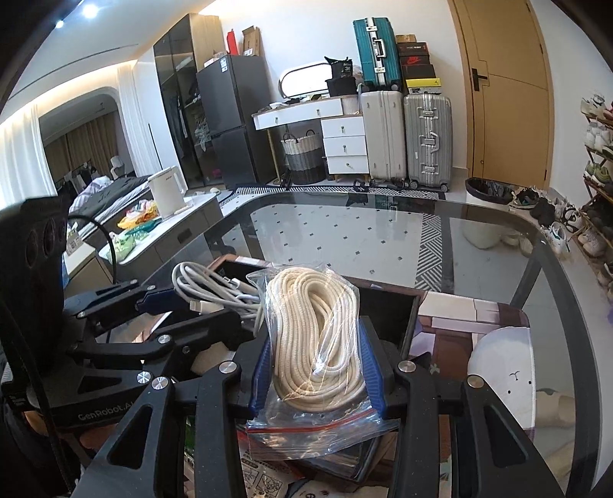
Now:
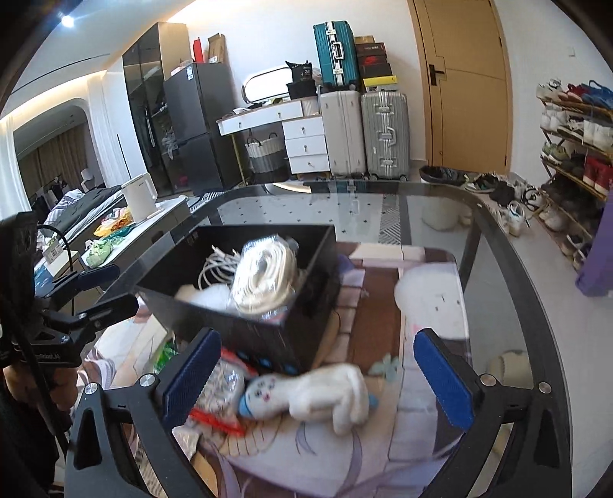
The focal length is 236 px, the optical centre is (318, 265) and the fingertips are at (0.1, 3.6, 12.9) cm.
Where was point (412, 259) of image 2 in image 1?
[485, 320]
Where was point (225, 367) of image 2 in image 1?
[264, 470]
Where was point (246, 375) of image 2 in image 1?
[291, 481]
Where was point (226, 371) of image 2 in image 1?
[265, 476]
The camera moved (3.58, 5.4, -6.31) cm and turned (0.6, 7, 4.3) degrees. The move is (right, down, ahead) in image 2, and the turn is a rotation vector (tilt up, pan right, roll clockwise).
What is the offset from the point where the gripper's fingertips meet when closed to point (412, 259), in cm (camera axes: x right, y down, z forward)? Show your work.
In image 1: (485, 320)
Lens distortion: too large to triangulate
Depth by eye ≈ 27.4 cm
Right of the camera ≈ 11.5 cm
Down from the camera ≈ -0.7 cm
From the fingertips = (right, down, depth) − fingertips = (11.5, -0.7, 27.4) − (0.1, 3.6, 12.9) = (11.4, -4.3, 14.5) cm
Would the fingertips close on that exact spot? no
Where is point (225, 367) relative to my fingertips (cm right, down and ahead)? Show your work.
In image 1: (264, 470)
Lens distortion: too large to triangulate
Depth by eye ≈ 16.2 cm
Right of the camera ≈ -7.3 cm
Down from the camera ≈ 8.0 cm
From the fingertips = (right, down, depth) − fingertips = (-7.3, 8.0, 16.2) − (0.1, 3.6, 12.9) = (-7.4, 4.4, 3.3) cm
Would the fingertips close on that exact spot? no
